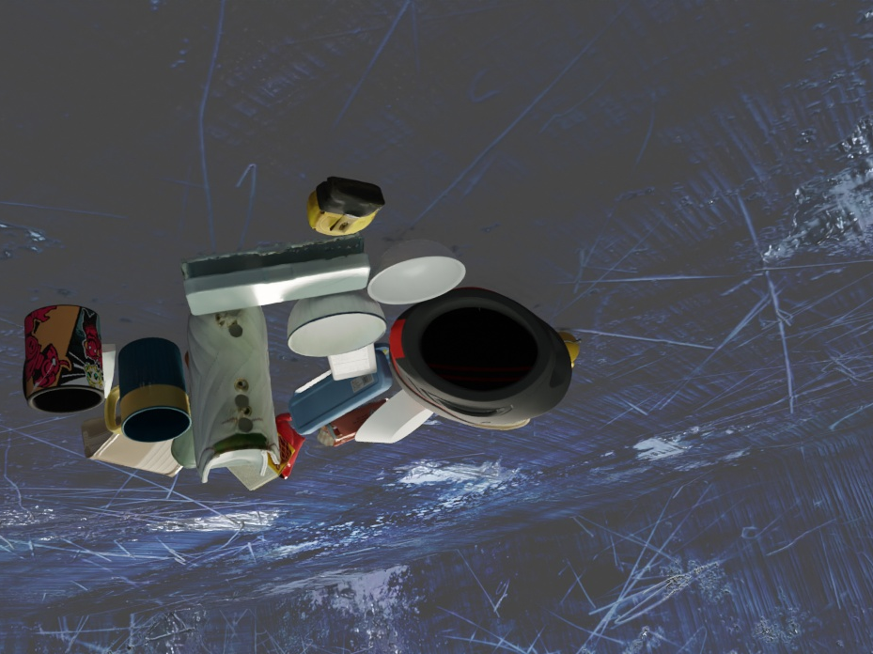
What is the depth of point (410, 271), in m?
0.942
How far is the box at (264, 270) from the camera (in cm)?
92.9
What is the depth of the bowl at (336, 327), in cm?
101.5
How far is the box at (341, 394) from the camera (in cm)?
126.9
